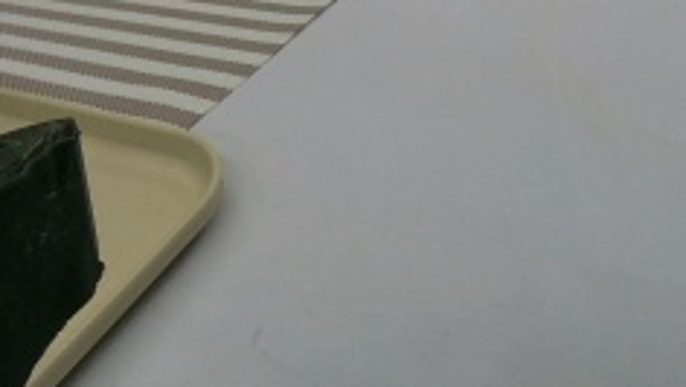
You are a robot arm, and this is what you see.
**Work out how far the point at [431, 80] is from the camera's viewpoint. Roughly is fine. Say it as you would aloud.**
Two hundred seventy-nine millimetres

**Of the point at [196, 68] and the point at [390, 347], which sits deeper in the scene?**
The point at [196, 68]

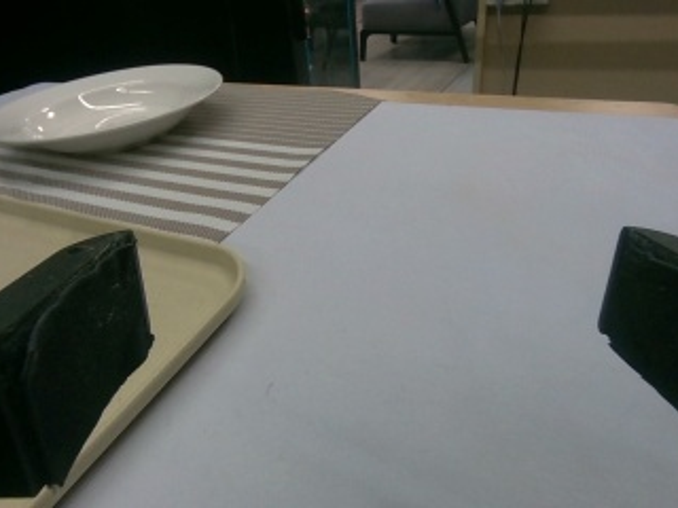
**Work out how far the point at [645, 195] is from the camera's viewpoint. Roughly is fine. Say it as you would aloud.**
Two hundred seventy millimetres

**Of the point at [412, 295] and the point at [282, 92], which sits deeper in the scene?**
The point at [282, 92]

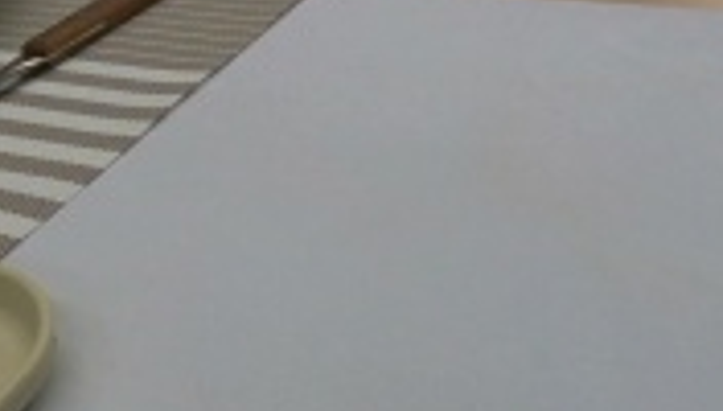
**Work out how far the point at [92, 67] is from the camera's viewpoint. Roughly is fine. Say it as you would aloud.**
Three hundred sixty-six millimetres

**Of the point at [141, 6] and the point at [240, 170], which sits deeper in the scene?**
The point at [141, 6]

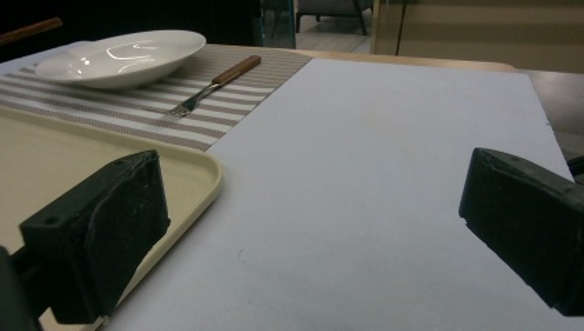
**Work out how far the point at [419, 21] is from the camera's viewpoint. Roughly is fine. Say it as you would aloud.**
One thousand two hundred ninety-nine millimetres

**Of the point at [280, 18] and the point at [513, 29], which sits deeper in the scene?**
The point at [280, 18]

